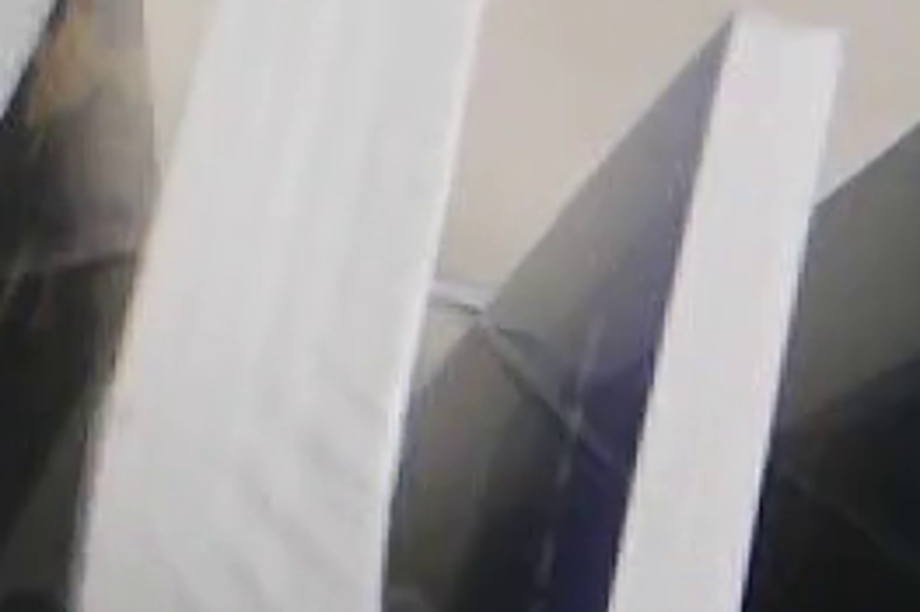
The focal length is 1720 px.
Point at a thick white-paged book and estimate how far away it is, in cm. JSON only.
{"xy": [246, 452], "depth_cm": 9.4}
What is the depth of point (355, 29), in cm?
10.1
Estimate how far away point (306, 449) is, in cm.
9.4
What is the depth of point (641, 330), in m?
0.176
